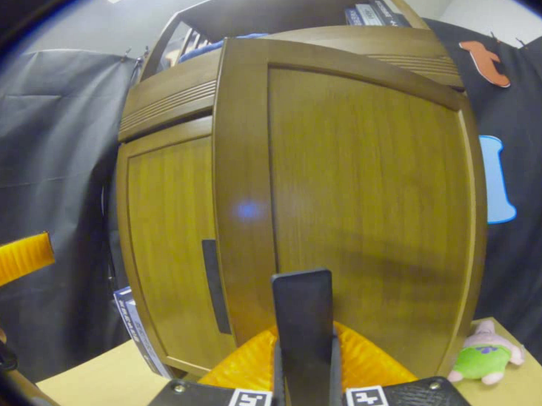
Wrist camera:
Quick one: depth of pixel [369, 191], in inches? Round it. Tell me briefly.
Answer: Estimated at 7 in.
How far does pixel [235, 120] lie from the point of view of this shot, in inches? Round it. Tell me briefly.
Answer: 6 in, roughly.
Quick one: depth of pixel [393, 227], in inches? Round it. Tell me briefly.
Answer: 7 in or so.
